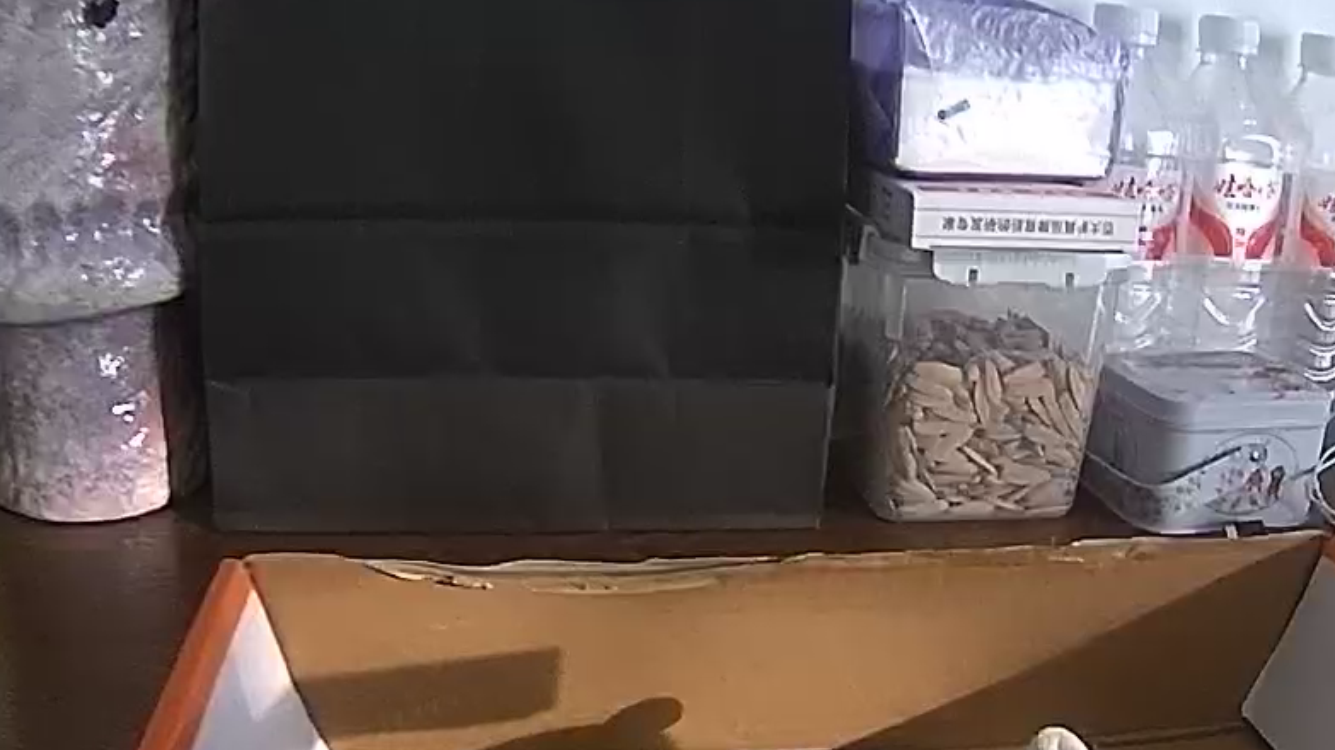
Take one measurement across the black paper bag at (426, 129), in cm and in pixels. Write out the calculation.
True size ≈ 25.1 cm
Endpoints: (197, 125), (846, 139)
Apparent size = √((846 − 197)² + (139 − 125)²) = 649 px
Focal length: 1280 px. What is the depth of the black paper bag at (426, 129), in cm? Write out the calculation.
Distance = focal length × true size / apparent size = 1280 × 25.1 / 649 = 49.5 cm
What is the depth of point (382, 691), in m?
0.34
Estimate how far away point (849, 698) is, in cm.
35.3
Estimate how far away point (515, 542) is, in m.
0.52
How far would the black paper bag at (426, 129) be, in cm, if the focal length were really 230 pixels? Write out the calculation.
Distance = focal length × true size / apparent size = 230 × 25.1 / 649 = 8.9 cm
